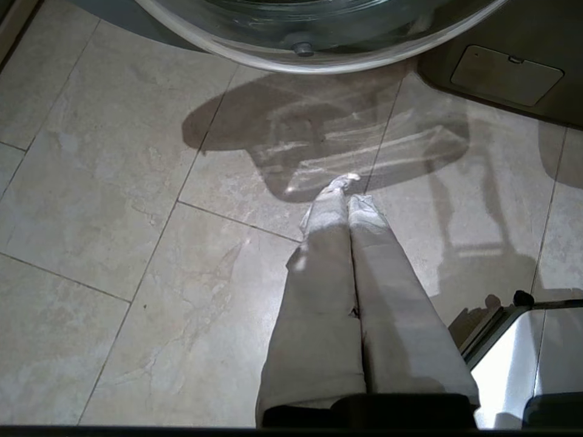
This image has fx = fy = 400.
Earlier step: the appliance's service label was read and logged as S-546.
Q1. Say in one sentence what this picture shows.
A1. A gripper with two pale, wrapped fingers points over a tiled floor, in front of what looks like the open round glass door of a washing machine or dryer.

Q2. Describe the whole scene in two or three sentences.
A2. The camera looks down at a floor of large beige-grey tiles, with two pale wrapped gripper fingers reaching up from the bottom edge. A rounded glass door with a light rim hangs open at the top, next to a dark appliance base with a small rectangular panel. Light through the glass casts shadows and bright streaks on the tiles.

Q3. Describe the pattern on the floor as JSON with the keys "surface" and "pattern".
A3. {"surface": "floor", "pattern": "large rectangular tiles with thin dark grout lines and faint marbled veining"}

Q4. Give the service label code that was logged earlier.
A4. S-546

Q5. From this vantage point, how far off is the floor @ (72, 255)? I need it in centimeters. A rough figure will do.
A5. 76 centimetres, roughly.

